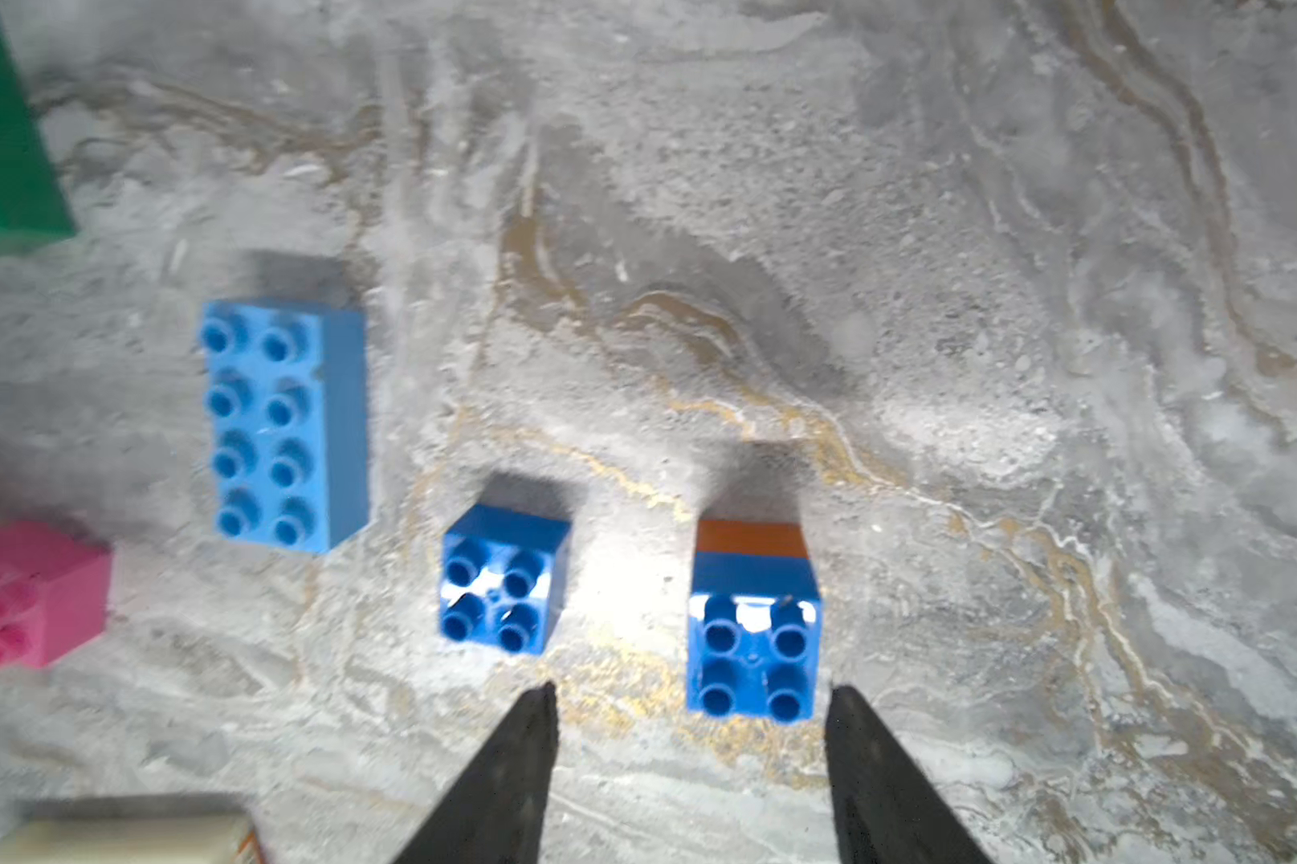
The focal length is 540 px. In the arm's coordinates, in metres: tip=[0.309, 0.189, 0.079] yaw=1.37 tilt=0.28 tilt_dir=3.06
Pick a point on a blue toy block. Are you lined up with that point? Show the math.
Blue toy block: pixel (752, 651)
Spot straight below the gripper: (701, 623)
Gap right in the image ≈ 0.012 m
Gap up in the image ≈ -0.008 m
Image right, in the arm's axes = (cos(yaw), sin(yaw)) = (cos(1.37), sin(1.37)) = (0.199, 0.980)
Image up, in the arm's axes = (-sin(yaw), cos(yaw)) = (-0.980, 0.199)
Move = gap right · image right + gap up · image up = 0.012 · (0.199, 0.980) + (-0.008) · (-0.980, 0.199) = (0.010, 0.010) m
Goal = tip + move = (0.309, 0.189) + (0.010, 0.010) = (0.319, 0.199) m
Length of the move = √(0.010² + 0.010²) = 0.014 m
Lined up (within 0.02 m)? 0.014 < 0.02, so yes
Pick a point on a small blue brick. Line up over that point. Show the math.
Small blue brick: pixel (503, 581)
Spot straight below the gripper: (701, 623)
Gap right in the image ≈ -0.055 m
Gap up in the image ≈ -0.001 m
Image right, in the arm's axes = (cos(yaw), sin(yaw)) = (cos(1.37), sin(1.37)) = (0.199, 0.980)
Image up, in the arm's axes = (-sin(yaw), cos(yaw)) = (-0.980, 0.199)
Move = gap right · image right + gap up · image up = -0.055 · (0.199, 0.980) + (-0.001) · (-0.980, 0.199) = (-0.010, -0.054) m
Goal = tip + move = (0.309, 0.189) + (-0.010, -0.054) = (0.299, 0.135) m
Length of the move = √((-0.010)² + (-0.054)²) = 0.055 m
Lined up to begin with (within 0.02 m)? 0.055 ≥ 0.02, so no
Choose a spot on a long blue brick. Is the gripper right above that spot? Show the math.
Long blue brick: pixel (283, 427)
Spot straight below the gripper: (701, 623)
Gap right in the image ≈ -0.111 m
Gap up in the image ≈ 0.038 m
Image right, in the arm's axes = (cos(yaw), sin(yaw)) = (cos(1.37), sin(1.37)) = (0.199, 0.980)
Image up, in the arm's axes = (-sin(yaw), cos(yaw)) = (-0.980, 0.199)
Move = gap right · image right + gap up · image up = -0.111 · (0.199, 0.980) + 0.038 · (-0.980, 0.199) = (-0.059, -0.101) m
Goal = tip + move = (0.309, 0.189) + (-0.059, -0.101) = (0.250, 0.088) m
Length of the move = √((-0.059)² + (-0.101)²) = 0.117 m
Lined up (within 0.02 m)? 0.117 ≥ 0.02, so no
